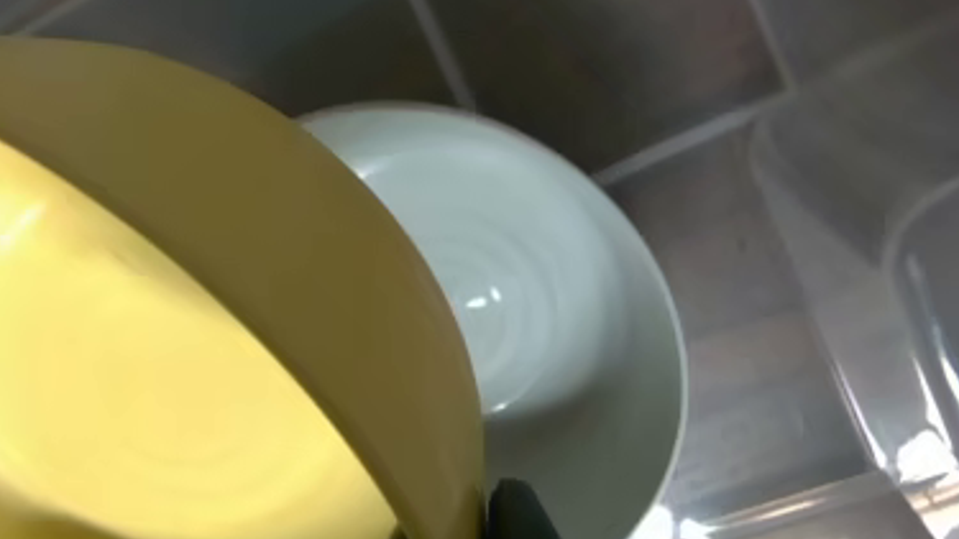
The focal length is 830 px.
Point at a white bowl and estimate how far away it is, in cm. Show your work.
Pixel: (535, 254)
Opposite edges: (436, 109), (644, 513)
Apparent span = √((644 − 436)² + (513 − 109)²) = 454 px
Real span ≈ 10.7 cm
Distance = focal length × real span ÷ apparent span = 830 × 10.7 ÷ 454 = 19.6 cm
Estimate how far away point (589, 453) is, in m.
0.208
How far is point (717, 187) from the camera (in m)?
0.212
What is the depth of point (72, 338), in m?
0.129
